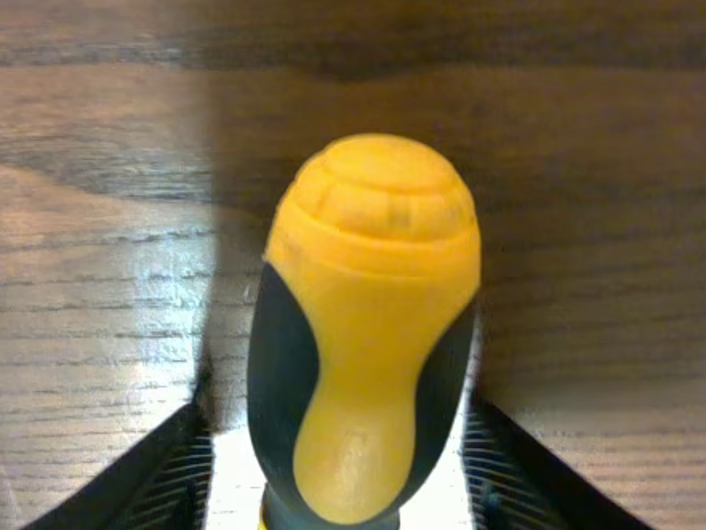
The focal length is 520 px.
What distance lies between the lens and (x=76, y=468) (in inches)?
4.20

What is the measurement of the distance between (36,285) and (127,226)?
2.2 centimetres

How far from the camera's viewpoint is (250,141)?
0.254 feet

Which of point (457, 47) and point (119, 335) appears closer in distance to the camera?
point (457, 47)

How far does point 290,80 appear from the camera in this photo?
2.89 inches

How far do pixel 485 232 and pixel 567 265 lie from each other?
0.56 inches

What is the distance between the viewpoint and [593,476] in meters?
0.100

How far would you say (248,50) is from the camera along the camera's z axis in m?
0.072

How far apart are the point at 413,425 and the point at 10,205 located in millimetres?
73

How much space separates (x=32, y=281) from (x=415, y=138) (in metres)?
0.070

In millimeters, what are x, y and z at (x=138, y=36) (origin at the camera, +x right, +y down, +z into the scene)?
(-31, -33, 72)

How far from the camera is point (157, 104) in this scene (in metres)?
0.076

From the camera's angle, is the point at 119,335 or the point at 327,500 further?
the point at 119,335

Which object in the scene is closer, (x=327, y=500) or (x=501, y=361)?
(x=327, y=500)

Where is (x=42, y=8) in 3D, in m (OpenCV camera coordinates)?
(-0.044, -0.036, 0.071)

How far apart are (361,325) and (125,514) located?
0.040 metres

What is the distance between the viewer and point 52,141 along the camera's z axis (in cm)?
7.9

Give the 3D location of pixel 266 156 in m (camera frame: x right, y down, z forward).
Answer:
(-0.013, -0.017, 0.078)

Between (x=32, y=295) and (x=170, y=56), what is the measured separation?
0.050 metres

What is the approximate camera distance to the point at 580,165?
0.077 meters

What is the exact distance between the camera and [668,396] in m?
0.092
